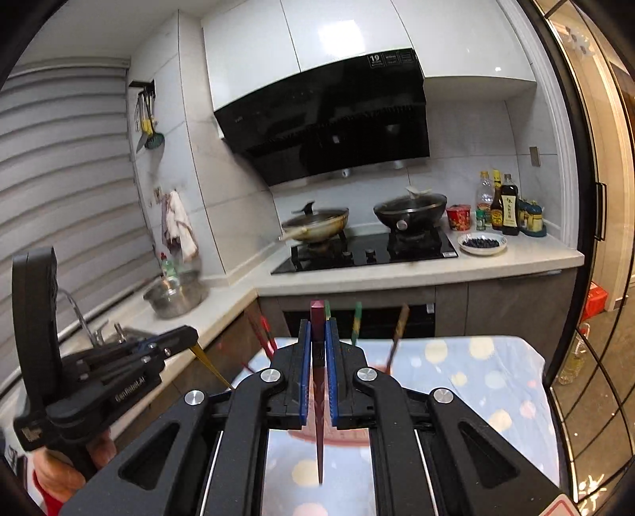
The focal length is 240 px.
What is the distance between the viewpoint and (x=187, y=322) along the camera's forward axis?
2.513 feet

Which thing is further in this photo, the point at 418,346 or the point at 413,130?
the point at 413,130

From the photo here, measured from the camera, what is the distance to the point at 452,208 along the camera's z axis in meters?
1.038

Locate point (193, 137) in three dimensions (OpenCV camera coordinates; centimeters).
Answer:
(-52.3, -54.3, 83.0)

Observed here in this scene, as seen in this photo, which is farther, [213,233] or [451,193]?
[451,193]

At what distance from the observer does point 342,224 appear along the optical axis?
107.3 centimetres

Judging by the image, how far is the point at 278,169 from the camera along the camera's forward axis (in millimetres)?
1230

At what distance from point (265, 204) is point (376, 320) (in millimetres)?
896

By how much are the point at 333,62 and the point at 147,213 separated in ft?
3.690

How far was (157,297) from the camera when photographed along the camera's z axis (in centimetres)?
78.3

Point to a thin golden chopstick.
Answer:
(208,364)

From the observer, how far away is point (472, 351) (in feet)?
1.445

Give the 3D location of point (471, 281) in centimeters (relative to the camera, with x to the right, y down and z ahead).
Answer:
(49.9, 4.8, 69.6)

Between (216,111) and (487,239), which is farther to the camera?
(216,111)

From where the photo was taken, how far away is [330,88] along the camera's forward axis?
76.5 cm

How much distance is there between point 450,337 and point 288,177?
1.101 meters

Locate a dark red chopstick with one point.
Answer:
(318, 357)

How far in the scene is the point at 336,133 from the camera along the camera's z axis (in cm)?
102.6

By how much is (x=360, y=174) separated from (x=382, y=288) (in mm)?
707
